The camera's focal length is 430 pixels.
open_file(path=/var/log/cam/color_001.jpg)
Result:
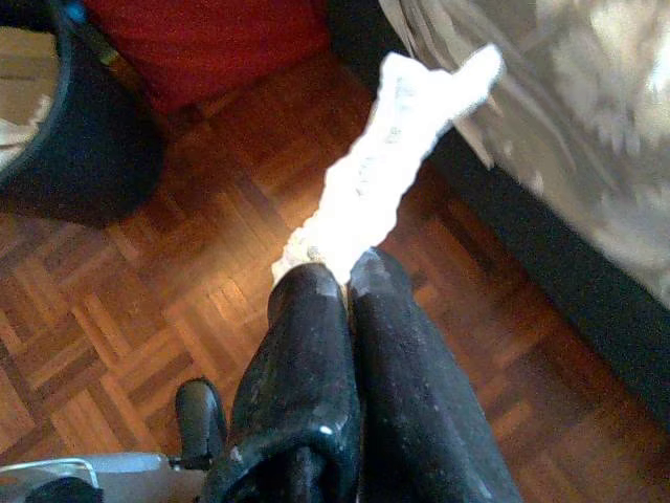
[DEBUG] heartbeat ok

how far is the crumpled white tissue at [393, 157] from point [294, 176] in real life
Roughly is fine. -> approx. 601 millimeters
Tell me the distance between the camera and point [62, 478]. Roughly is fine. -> approx. 316 millimeters
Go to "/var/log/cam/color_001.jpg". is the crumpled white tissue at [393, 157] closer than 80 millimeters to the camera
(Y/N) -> N
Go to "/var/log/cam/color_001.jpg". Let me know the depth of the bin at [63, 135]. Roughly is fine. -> approx. 437 millimeters
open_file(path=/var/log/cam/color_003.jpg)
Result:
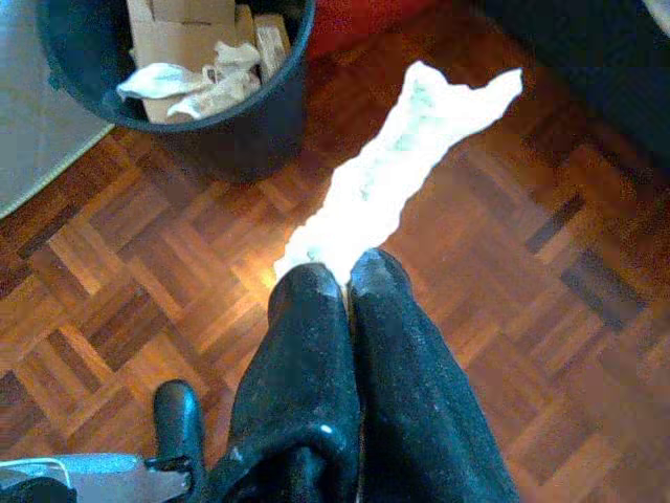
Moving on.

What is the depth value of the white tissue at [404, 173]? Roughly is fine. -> approx. 104 millimeters
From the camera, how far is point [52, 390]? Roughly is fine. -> approx. 671 millimeters
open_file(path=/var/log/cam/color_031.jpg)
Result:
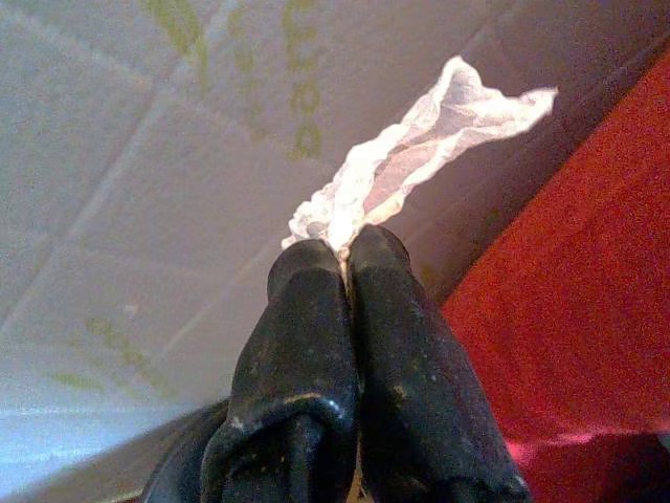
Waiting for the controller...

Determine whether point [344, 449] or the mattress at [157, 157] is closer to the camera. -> point [344, 449]
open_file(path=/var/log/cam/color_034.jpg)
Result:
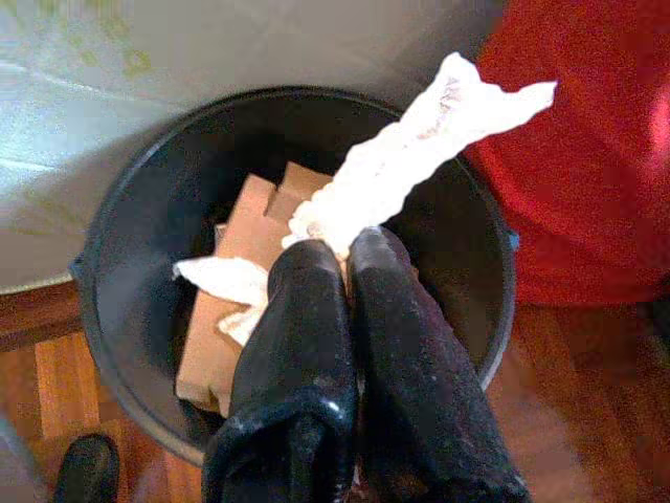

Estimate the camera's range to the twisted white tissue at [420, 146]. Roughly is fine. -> approx. 106 millimeters
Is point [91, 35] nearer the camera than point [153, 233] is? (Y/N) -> Y
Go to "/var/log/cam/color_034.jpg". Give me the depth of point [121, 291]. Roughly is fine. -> approx. 327 millimeters
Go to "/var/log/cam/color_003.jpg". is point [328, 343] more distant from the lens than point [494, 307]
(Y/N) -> N
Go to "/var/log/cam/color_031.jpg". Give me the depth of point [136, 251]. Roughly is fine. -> approx. 234 millimeters
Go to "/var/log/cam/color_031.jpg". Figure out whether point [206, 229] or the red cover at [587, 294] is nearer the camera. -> the red cover at [587, 294]
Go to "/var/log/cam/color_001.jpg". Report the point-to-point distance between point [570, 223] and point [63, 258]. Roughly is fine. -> approx. 742 millimeters
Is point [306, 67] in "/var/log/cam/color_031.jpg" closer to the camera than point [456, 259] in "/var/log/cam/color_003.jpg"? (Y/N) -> Y
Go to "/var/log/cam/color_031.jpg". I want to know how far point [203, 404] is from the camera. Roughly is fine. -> approx. 451 millimeters
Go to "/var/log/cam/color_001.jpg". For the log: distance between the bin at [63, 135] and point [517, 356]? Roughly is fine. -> approx. 667 millimeters
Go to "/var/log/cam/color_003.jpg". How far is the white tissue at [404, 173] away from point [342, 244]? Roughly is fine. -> approx. 26 millimeters
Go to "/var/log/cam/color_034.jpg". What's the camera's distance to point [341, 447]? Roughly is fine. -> approx. 57 millimeters
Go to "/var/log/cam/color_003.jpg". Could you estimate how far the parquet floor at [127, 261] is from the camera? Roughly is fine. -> approx. 696 millimeters
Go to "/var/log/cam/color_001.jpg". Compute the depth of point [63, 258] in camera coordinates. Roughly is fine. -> approx. 699 millimeters
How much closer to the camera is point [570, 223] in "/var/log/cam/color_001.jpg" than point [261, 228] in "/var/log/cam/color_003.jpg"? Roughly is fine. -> 267 millimeters
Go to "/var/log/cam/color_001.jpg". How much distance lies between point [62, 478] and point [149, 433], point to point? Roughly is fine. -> approx. 364 millimeters
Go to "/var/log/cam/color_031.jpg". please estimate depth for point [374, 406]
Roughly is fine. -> approx. 59 millimeters
